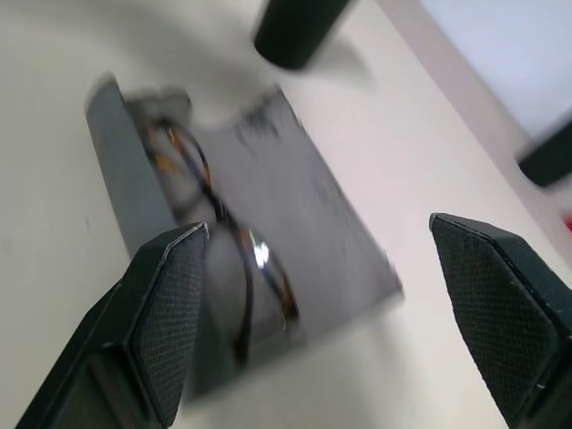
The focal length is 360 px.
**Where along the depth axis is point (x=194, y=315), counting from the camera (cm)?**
approx. 8.8 cm

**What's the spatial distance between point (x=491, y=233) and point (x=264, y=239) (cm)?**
approx. 13.2 cm

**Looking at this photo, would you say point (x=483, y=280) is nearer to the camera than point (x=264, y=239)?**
yep

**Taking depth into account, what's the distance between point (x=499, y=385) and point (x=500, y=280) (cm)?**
approx. 2.1 cm

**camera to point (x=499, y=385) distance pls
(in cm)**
approx. 7.1 cm

